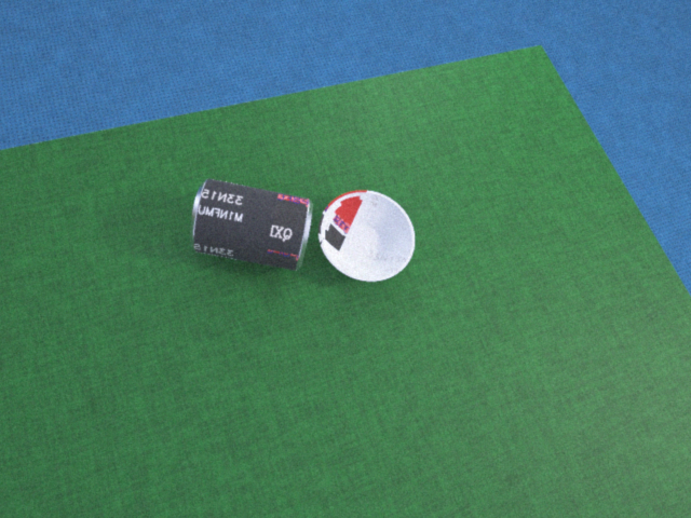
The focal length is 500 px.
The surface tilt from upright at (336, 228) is 50 deg.
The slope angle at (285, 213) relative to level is 4 deg.
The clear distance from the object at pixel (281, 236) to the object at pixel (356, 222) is 1cm.
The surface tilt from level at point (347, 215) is 40 deg.
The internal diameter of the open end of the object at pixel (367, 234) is 10cm.
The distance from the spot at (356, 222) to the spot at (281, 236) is 12cm.
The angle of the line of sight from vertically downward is 23 deg.
